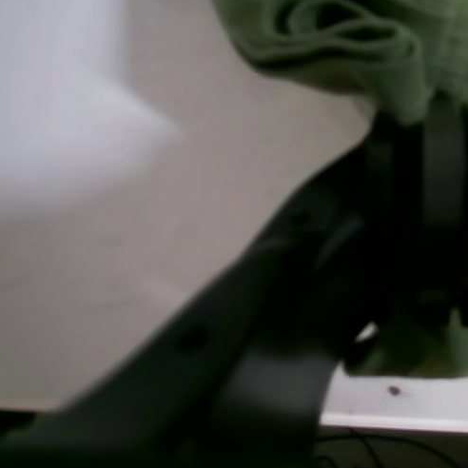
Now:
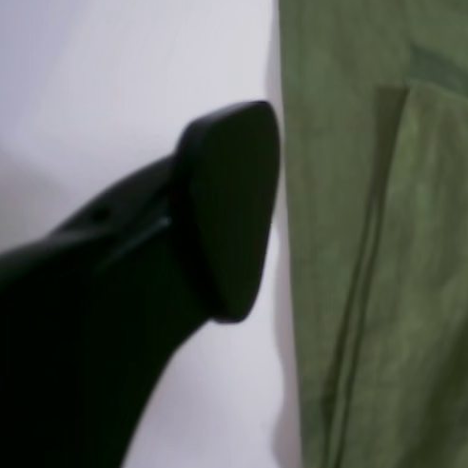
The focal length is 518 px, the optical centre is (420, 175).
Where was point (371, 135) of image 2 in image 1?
out of view
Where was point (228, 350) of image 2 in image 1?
out of view
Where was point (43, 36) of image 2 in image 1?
out of view
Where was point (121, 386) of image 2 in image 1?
on the gripper
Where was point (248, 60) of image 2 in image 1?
out of view
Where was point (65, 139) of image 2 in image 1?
out of view
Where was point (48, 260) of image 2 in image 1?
on the gripper
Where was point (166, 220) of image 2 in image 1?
on the gripper
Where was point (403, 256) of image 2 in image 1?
out of view
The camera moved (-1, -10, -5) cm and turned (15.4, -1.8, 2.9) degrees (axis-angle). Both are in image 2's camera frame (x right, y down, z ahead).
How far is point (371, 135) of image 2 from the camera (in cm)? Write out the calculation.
Match in image 1: out of view, so can't triangulate
Depth by eye ≈ 22.3 cm
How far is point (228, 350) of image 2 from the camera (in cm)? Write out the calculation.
Match in image 1: out of view, so can't triangulate
Depth by eye ≈ 19.7 cm
